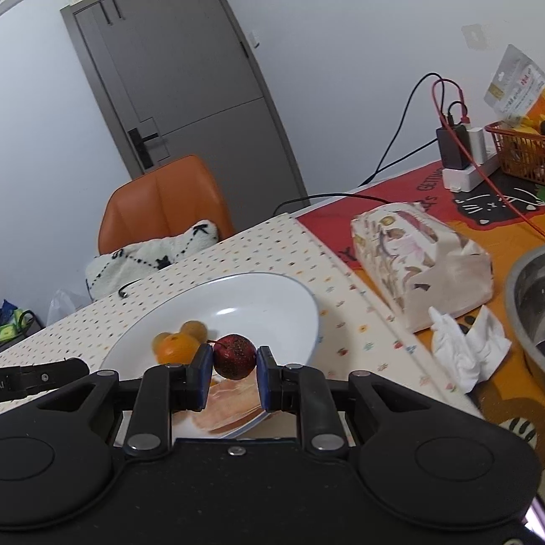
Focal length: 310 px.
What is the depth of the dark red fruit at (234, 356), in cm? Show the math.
True span ~ 2.1 cm
Edges: (234, 334), (234, 380)
Span in the image = 380 - 334 = 46 px
Distance = focal length * true span / span in the image = 310 * 2.1 / 46 = 14.2 cm
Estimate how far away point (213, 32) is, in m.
1.363
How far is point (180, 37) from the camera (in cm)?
134.2
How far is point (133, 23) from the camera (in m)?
1.248
